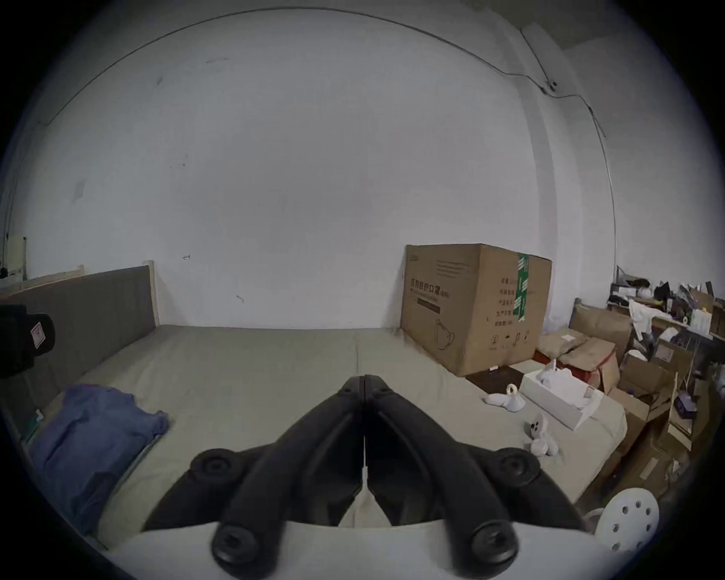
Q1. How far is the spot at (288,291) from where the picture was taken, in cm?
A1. 109.7

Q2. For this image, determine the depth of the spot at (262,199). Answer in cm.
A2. 98.0

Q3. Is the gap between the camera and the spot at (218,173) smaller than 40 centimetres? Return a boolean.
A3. False

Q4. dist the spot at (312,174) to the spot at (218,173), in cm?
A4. 53.3

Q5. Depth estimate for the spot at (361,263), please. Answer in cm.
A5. 117.1

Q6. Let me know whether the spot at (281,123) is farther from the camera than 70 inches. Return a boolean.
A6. False

